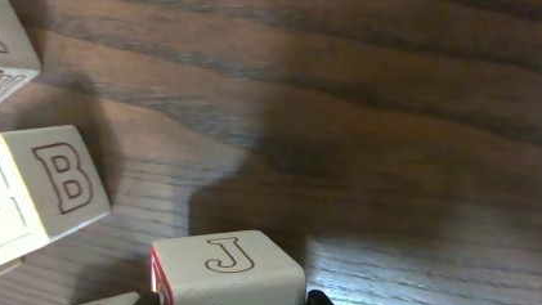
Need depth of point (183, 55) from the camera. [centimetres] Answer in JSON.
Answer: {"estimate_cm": 11.5}
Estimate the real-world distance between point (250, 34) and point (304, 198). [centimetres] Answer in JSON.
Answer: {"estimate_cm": 4.6}
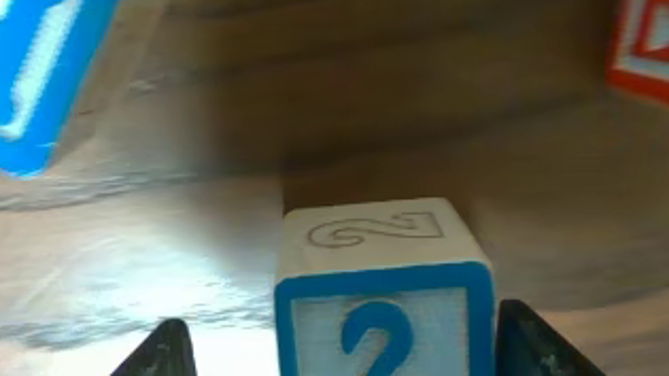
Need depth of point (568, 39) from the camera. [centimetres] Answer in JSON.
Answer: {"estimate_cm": 11.7}
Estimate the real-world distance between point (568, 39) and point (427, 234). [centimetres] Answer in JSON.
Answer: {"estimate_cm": 4.5}
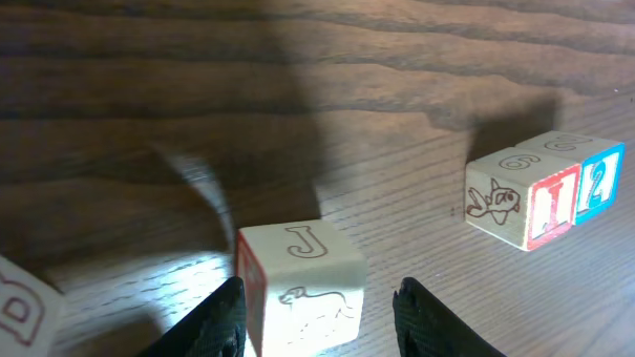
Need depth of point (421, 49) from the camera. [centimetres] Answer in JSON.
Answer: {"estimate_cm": 11.9}
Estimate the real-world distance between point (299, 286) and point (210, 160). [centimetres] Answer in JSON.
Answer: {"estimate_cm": 4.3}
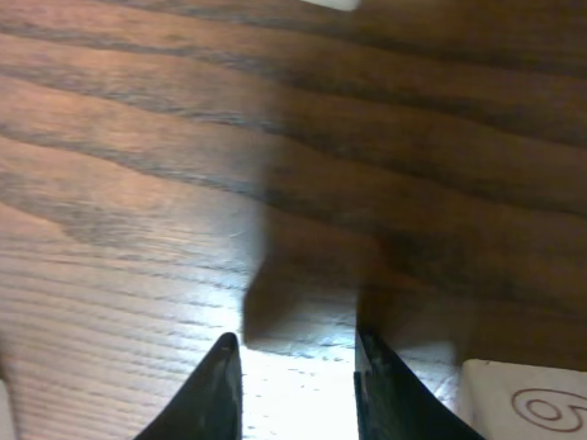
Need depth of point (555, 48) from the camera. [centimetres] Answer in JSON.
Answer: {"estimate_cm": 7.3}
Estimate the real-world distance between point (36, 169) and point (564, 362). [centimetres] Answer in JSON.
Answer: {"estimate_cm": 13.0}
